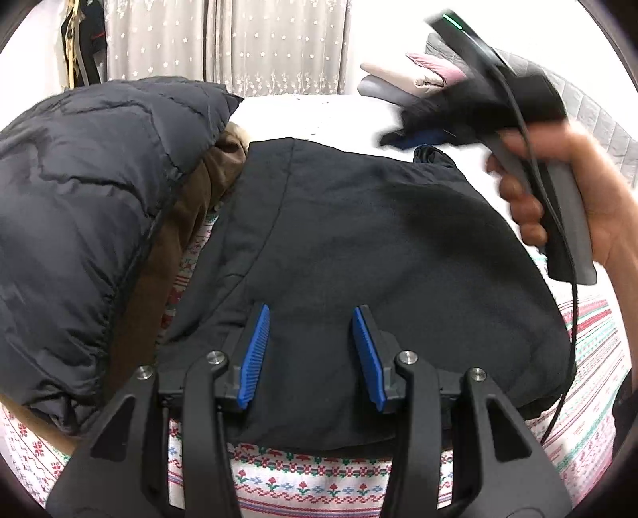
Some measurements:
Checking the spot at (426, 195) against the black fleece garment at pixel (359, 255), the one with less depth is the black fleece garment at pixel (359, 255).
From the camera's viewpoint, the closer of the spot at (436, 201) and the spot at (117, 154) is the spot at (117, 154).
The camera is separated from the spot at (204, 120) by 0.171m.
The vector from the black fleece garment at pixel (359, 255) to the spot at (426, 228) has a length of 0.069m.
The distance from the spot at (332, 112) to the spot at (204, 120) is 0.725m.
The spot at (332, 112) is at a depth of 0.763m.
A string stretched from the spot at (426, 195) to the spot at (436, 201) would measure 0.011m.
